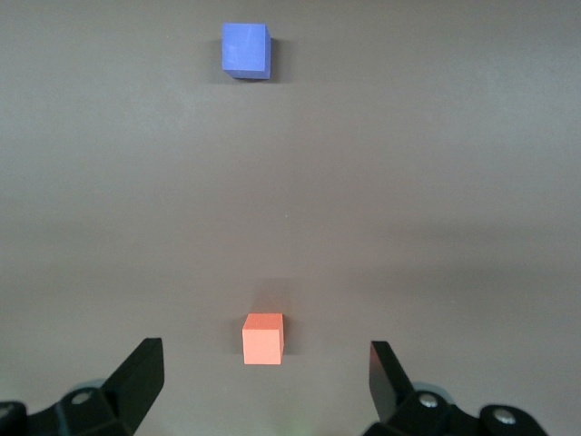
Can you tell how far the orange block at (263, 336) is from the camera?

It's 0.569 m away.

For my lab report, what is the width of the orange block at (263, 336)?

Somewhere near 0.065 m.

Range to the blue block at (245, 41)?

Roughly 0.476 m.

How far does the orange block at (263, 336) sit from the blue block at (245, 41)?

approx 0.442 m

